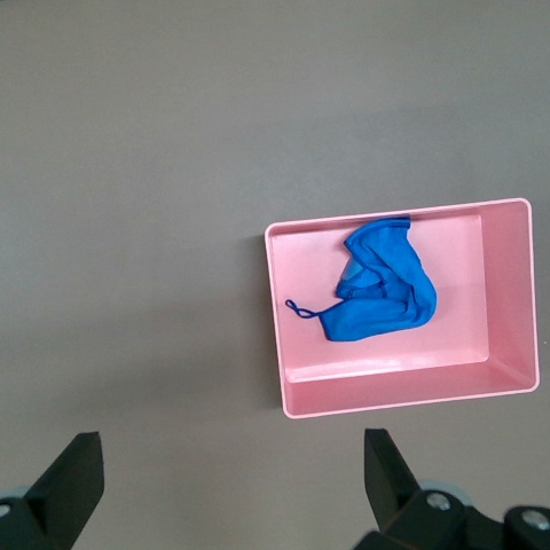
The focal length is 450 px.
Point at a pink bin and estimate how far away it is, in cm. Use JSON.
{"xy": [474, 350], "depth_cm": 64.6}
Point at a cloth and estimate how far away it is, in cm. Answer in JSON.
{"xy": [386, 291], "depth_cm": 61.0}
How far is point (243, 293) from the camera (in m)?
0.631
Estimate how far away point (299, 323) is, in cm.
63.6
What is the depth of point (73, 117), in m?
0.605
